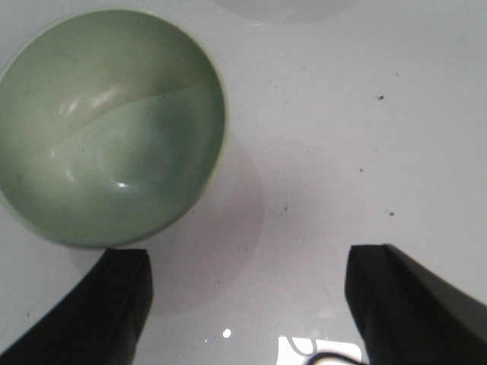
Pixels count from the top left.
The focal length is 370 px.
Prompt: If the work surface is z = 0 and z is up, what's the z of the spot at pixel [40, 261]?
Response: 0mm.

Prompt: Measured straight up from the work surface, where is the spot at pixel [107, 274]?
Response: 156mm.

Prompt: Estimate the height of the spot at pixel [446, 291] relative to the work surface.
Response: 169mm.

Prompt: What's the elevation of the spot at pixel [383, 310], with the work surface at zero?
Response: 162mm.

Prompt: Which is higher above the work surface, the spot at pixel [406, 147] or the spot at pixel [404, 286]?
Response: The spot at pixel [404, 286].

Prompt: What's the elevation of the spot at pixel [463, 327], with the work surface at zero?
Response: 179mm.

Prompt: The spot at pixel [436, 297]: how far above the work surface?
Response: 172mm.

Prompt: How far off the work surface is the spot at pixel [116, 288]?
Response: 159mm.

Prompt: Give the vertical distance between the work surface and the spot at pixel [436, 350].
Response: 173mm.

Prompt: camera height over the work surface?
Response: 255mm.

